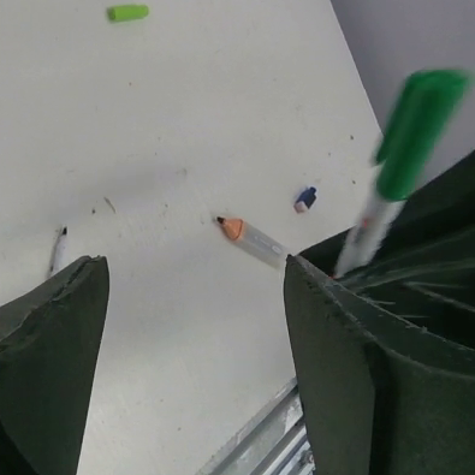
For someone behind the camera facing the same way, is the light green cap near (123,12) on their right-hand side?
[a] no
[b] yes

[a] no

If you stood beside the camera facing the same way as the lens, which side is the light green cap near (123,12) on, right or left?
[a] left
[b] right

[a] left

